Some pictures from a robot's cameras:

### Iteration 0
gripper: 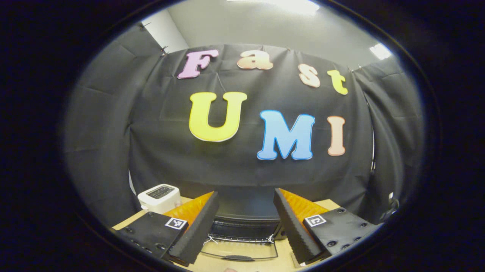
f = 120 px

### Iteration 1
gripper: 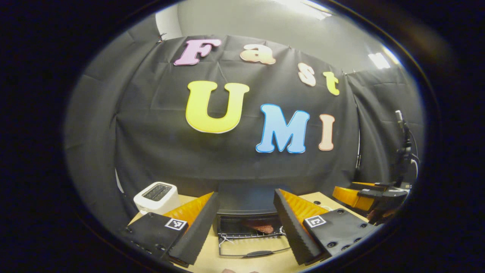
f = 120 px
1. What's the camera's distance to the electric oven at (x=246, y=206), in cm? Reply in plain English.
The depth is 36.1 centimetres.
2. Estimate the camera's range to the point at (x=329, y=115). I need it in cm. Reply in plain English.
It's about 77.8 centimetres away.
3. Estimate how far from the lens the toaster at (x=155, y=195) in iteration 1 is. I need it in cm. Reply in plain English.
35.4 centimetres or so.
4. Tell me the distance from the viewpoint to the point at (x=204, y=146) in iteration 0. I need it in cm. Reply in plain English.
66.0 centimetres or so.
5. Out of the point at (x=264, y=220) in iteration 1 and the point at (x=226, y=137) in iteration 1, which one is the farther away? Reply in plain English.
I think the point at (x=226, y=137) in iteration 1.
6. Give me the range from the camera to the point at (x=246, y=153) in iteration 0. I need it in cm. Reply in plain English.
The point at (x=246, y=153) in iteration 0 sits about 66.8 centimetres away.
